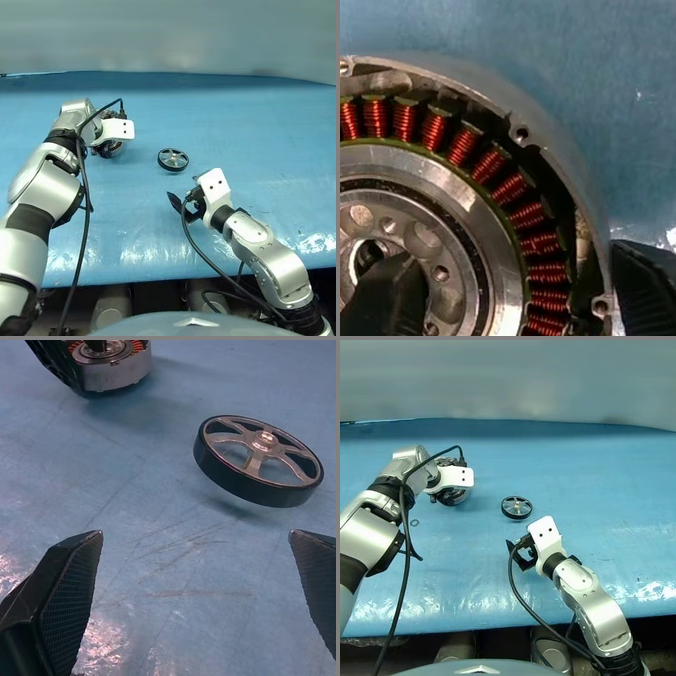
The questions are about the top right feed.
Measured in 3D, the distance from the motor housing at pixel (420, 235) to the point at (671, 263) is 4.8 centimetres.
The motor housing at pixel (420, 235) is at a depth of 9.8 centimetres.
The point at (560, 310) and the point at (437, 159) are 4.0 centimetres apart.
